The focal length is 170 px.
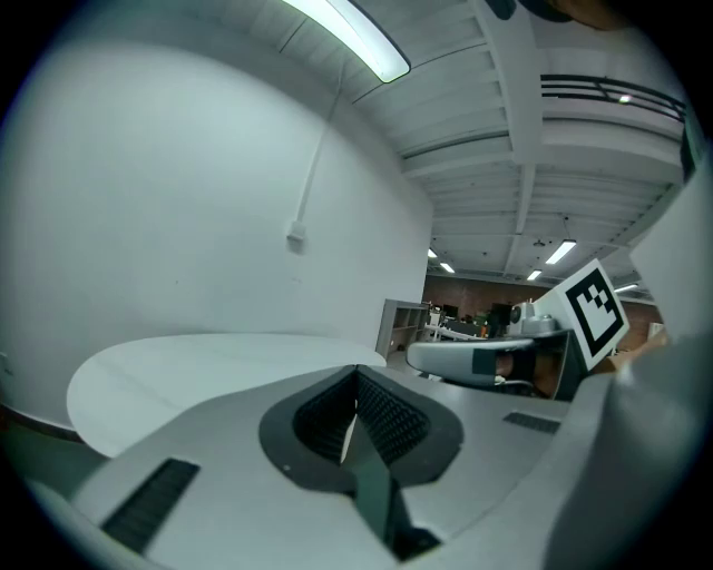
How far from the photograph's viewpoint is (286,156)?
0.760 metres

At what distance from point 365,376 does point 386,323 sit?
5.034ft

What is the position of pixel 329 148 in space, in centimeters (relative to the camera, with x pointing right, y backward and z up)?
(-17.3, -93.3, 90.9)

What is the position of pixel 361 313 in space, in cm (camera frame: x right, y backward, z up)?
(5.2, -136.4, -23.4)

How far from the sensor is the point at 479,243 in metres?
3.221

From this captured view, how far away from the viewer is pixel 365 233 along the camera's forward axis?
1.285m

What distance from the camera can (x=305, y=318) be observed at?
998 millimetres

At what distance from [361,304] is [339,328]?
10.82 inches

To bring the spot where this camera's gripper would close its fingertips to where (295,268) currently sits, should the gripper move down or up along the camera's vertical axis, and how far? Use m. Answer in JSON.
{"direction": "up", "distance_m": 0.144}

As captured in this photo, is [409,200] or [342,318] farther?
[409,200]

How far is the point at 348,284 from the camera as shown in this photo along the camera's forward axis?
4.005 feet

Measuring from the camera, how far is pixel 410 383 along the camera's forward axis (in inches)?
3.14

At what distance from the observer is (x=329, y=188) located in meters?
0.990

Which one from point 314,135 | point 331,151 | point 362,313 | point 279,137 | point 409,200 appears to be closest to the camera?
point 279,137

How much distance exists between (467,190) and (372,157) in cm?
147.4

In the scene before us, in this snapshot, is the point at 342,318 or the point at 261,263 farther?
the point at 342,318

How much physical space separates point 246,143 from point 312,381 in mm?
1049

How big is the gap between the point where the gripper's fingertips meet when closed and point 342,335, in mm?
1180

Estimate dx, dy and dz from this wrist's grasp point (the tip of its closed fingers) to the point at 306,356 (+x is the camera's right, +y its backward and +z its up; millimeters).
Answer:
(-222, -589, -267)

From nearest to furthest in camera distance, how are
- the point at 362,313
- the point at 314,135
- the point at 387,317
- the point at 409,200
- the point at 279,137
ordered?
the point at 279,137, the point at 314,135, the point at 362,313, the point at 387,317, the point at 409,200

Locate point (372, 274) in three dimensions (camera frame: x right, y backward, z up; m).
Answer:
(0.147, -1.407, 0.089)

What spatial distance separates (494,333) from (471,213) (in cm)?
412.4

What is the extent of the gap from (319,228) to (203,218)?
61.7cm

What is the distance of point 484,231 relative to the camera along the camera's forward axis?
2601 mm

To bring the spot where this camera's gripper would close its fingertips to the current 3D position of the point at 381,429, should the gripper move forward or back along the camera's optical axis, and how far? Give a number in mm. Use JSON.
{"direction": "back", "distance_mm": 35}

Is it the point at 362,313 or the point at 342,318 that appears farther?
the point at 362,313

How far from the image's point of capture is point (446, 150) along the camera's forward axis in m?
1.248
